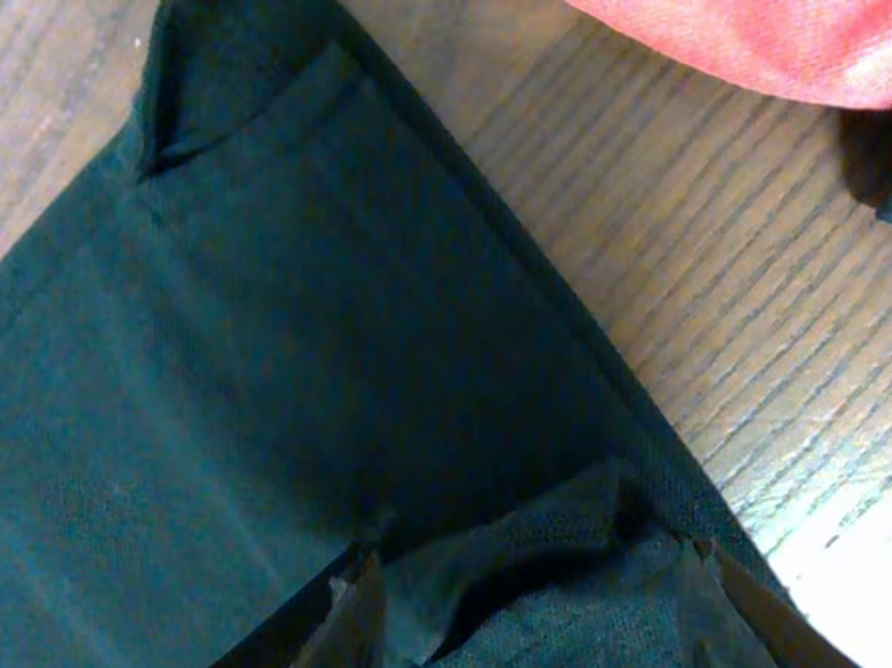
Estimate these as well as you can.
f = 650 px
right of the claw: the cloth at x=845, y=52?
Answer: yes
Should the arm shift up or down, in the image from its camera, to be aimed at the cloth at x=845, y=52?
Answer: up
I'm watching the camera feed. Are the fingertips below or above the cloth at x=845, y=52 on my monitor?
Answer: below
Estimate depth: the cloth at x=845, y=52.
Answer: 3.4 inches
